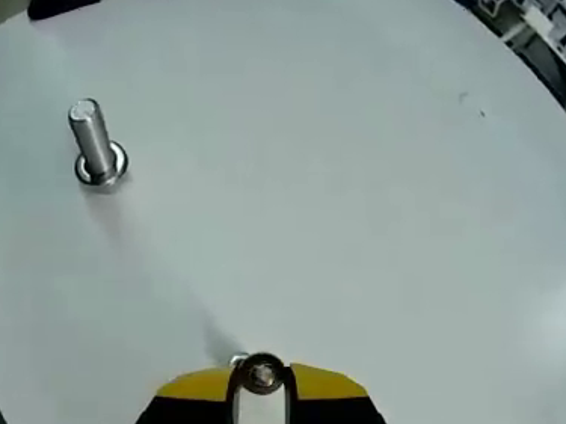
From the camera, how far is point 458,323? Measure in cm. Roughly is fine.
22

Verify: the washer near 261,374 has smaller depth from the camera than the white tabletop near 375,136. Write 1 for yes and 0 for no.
1

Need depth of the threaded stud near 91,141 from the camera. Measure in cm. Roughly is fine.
15

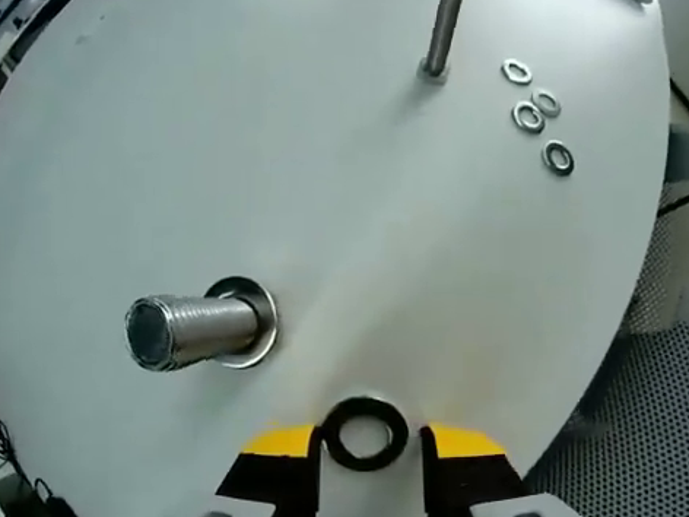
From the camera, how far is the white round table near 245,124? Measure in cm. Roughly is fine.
14

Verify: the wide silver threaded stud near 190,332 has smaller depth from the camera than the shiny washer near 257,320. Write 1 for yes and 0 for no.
1

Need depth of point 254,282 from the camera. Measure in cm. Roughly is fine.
12

